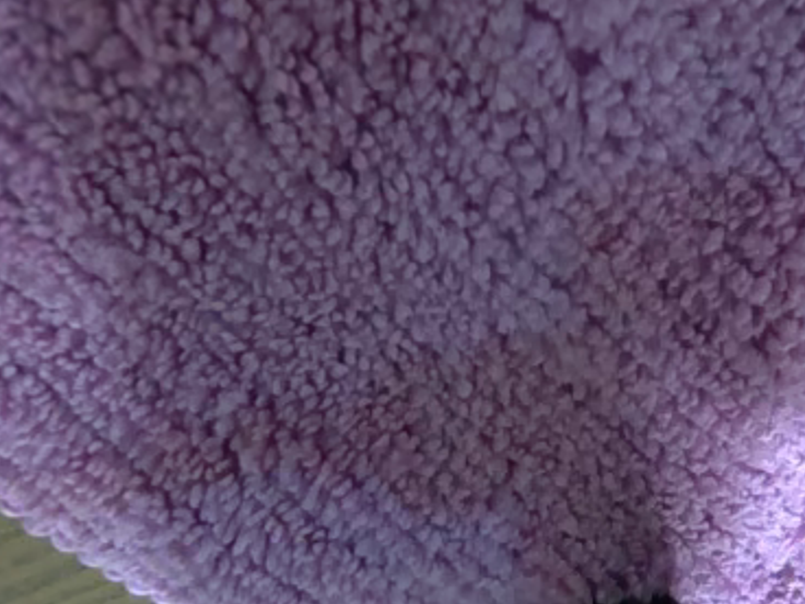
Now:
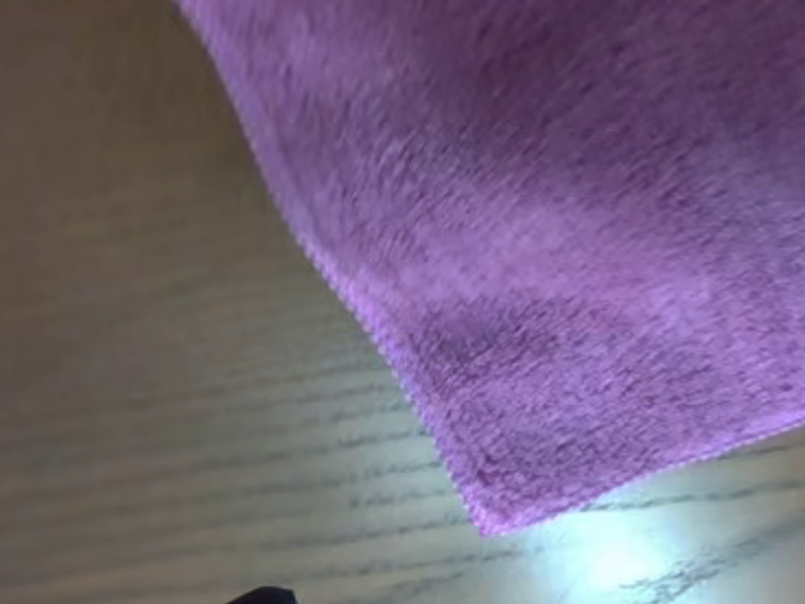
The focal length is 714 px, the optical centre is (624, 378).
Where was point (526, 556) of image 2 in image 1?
out of view
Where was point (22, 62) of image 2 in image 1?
out of view
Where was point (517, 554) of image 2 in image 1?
out of view
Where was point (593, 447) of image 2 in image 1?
out of view
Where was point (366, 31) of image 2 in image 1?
out of view
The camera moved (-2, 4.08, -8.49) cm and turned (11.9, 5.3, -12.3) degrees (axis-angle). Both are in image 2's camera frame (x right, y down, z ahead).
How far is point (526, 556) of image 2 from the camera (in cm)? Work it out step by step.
Same point in image 1: out of view, so can't triangulate
Depth by eye ≈ 18.1 cm
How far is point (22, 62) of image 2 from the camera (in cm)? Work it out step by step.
Same point in image 1: out of view, so can't triangulate
Depth by eye ≈ 13.9 cm
